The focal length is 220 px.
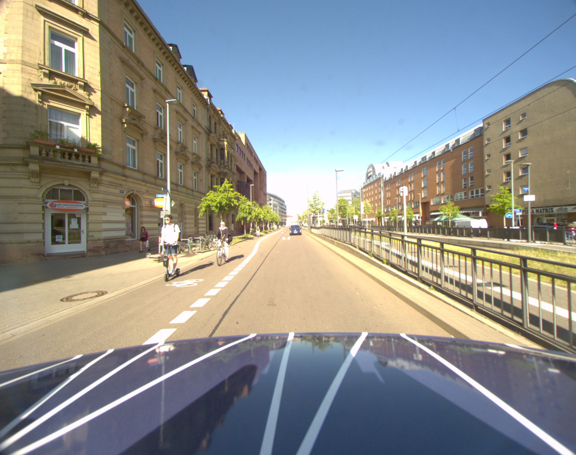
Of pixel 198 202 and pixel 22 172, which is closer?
pixel 22 172

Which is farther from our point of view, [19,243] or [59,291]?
[19,243]

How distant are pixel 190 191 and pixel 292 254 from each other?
1473cm

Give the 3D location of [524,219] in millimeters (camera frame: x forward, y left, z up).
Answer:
(32113, -35938, 1169)

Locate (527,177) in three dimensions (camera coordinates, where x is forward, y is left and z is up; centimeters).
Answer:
(3024, -3440, 719)

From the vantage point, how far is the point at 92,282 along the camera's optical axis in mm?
7241

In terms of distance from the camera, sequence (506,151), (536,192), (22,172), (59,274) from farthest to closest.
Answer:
(506,151) → (536,192) → (22,172) → (59,274)

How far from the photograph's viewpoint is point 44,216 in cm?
1054

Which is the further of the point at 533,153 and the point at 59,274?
the point at 533,153

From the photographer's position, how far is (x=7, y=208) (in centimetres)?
985

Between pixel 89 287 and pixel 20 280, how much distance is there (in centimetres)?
331

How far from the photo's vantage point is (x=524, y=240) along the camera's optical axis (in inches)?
498

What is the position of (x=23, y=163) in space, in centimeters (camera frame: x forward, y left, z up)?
(933, 1114, 268)

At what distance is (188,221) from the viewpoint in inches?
836

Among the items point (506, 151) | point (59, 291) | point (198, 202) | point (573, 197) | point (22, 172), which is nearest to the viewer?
point (59, 291)

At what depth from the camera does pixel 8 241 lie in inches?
389

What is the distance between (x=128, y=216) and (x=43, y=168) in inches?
241

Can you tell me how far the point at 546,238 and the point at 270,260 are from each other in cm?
1501

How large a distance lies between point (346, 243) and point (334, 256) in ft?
3.11

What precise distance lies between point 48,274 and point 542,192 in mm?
48310

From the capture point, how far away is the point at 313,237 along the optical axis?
79.1 feet

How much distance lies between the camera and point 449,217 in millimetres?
40235

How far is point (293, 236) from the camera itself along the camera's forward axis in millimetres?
29224
